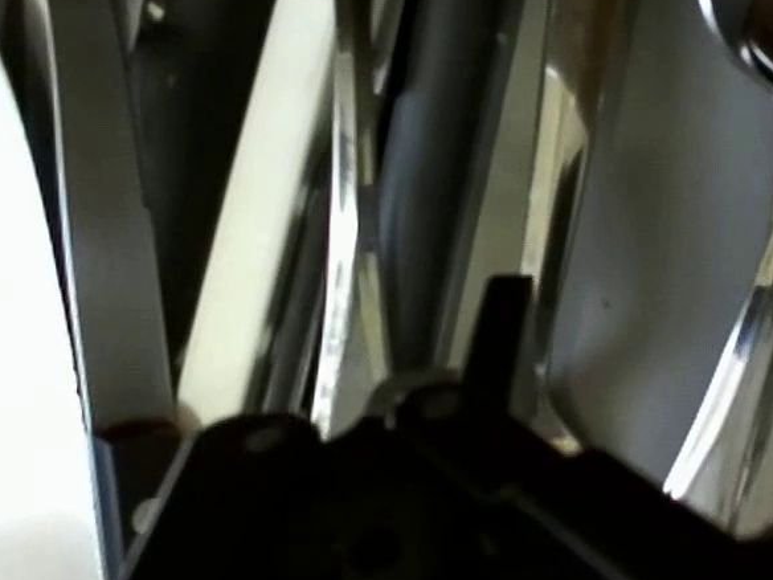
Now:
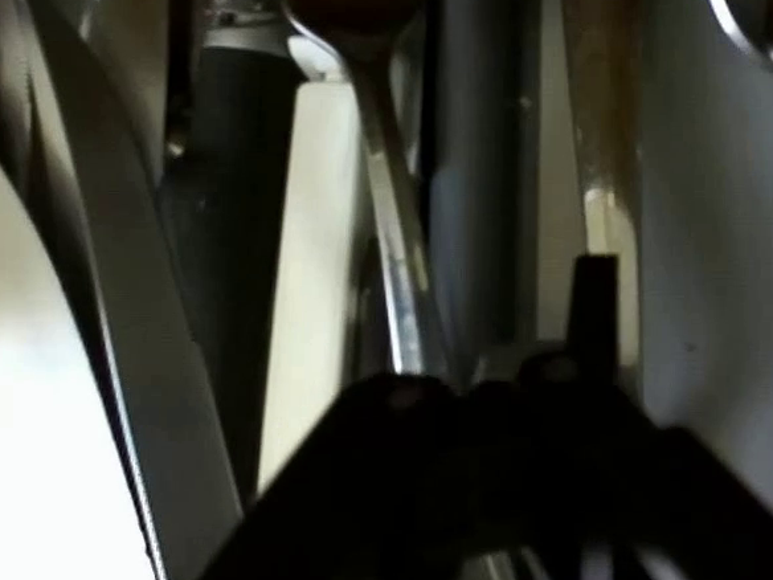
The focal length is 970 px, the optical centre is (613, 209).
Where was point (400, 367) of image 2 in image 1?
[332, 275]
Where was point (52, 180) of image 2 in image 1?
[27, 22]
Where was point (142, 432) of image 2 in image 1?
[83, 284]
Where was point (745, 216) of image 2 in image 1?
[685, 194]
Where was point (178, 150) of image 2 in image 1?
[157, 12]
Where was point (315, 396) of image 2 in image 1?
[256, 279]
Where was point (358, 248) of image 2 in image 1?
[314, 150]
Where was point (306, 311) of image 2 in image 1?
[255, 198]
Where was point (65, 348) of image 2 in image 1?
[20, 192]
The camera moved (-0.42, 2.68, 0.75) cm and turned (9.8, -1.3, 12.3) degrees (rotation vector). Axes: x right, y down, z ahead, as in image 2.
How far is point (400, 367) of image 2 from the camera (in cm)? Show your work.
In image 1: (332, 275)
Lens distortion: small
Corrected for the turn = (332, 275) rotated by (-9.8, 1.3, -12.3) degrees = (386, 501)
Parallax in y = 501 - 367 = 134 px
Pixels from centre = 501 - 209 = 292 px
Depth = (focal length × move down - pixels from centre × move ahead) / parallax = (970 × 2.68 - 292 × 0.75) / 134 = (2599.6 - 219) / 134 = 2380.6 / 134 = 17.8 cm
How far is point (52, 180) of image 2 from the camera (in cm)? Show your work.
In image 1: (27, 22)
Lens distortion: small
Corrected for the turn = (27, 22) rotated by (-9.8, 1.3, -12.3) degrees = (52, 314)
Parallax in y = 314 - 180 = 134 px
Pixels from centre = 314 - 209 = 105 px
Depth = (focal length × move down - pixels from centre × move ahead) / parallax = (970 × 2.68 - 105 × 0.75) / 134 = (2599.6 - 78.75) / 134 = 2520.85 / 134 = 18.8 cm
